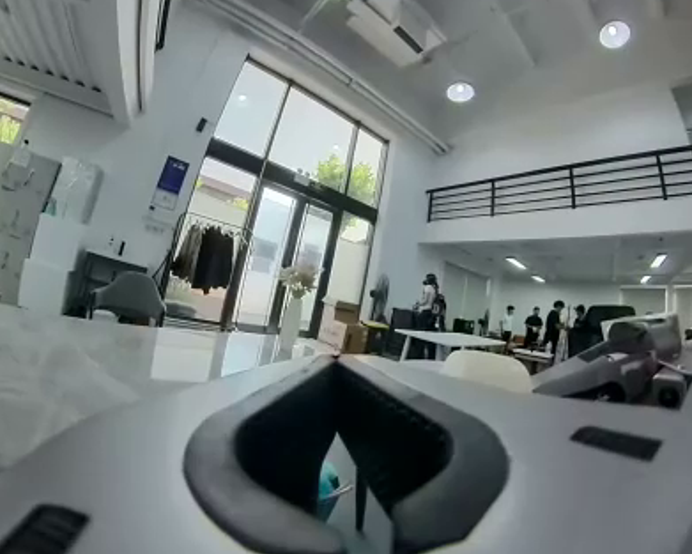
Q: What depth would a depth sensor at the camera report for pixel (492, 303)? In m, please. Tell me briefly.
A: About 7.54 m.
Q: Depth to pixel (98, 241), please. In m, please. Tell me briefly.
A: Somewhere near 2.43 m.
Q: Depth comparison between pixel (199, 204) and pixel (434, 176): which is farther? Tell me briefly.
A: Looks like pixel (434, 176).
Q: please estimate depth for pixel (119, 234)
In m, please. Tell me briefly.
A: Close to 2.59 m.
Q: I want to know how far pixel (207, 45) is from the camera. In m, please. Tell me briefly.
A: Maybe 2.83 m.
Q: Looking at this photo, what's the depth of pixel (275, 160)? In m, please. Tell me briefly.
A: That's 4.03 m.
